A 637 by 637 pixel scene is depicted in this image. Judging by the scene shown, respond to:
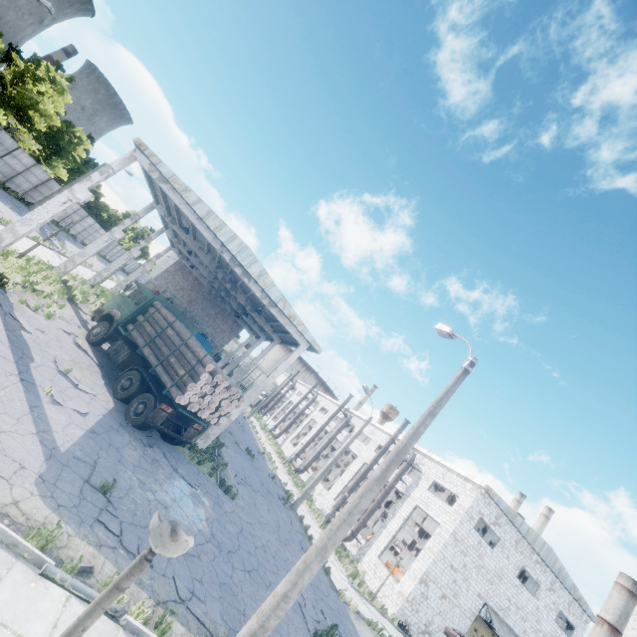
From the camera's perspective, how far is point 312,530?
920 inches

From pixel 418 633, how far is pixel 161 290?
1452 inches

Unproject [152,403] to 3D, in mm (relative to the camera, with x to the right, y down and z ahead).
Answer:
(-6223, 3196, 11961)

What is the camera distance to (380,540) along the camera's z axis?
26.4m

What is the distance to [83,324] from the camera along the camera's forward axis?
16.9 meters

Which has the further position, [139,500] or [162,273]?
[162,273]

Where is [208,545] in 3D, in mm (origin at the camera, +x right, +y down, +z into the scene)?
(-3356, 6940, 9719)

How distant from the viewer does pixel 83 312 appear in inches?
742

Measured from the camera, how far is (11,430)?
22.4ft

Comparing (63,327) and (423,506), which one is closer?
(63,327)

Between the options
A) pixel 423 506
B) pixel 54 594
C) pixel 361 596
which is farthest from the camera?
pixel 423 506

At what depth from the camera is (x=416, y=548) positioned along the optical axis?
43.2 metres

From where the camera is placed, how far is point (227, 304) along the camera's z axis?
36.4 metres

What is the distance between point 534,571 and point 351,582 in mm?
17164

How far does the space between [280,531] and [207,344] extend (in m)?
19.2

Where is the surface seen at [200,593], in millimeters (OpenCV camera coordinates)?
(-2847, 6642, 7688)

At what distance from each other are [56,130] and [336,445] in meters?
71.1

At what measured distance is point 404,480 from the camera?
2972 cm

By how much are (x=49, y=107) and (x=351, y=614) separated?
4579cm

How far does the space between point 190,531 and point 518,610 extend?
30303 millimetres

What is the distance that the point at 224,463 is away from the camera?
16.8m

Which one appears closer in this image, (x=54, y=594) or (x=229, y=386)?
(x=54, y=594)

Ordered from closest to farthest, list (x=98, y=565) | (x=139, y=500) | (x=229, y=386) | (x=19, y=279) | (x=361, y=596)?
(x=98, y=565)
(x=139, y=500)
(x=229, y=386)
(x=19, y=279)
(x=361, y=596)
